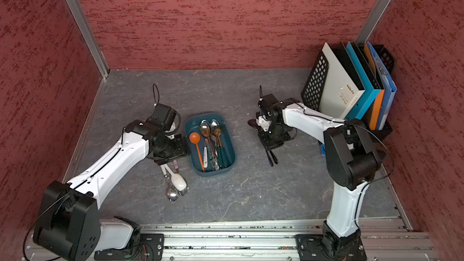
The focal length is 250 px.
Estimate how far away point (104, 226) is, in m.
0.52
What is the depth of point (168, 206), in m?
0.83
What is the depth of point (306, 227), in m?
0.82
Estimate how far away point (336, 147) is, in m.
0.52
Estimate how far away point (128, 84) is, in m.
1.19
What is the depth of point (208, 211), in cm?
82.4
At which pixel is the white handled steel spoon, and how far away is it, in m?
(172, 194), 0.854 m
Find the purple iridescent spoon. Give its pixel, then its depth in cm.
(254, 122), 96.8 cm
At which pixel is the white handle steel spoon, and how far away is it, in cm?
(205, 129), 99.0 cm
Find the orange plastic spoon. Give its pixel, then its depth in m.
(195, 138), 0.982 m
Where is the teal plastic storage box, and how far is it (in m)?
(192, 122), 0.965 m
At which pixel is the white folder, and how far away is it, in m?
(340, 89), 0.829 m
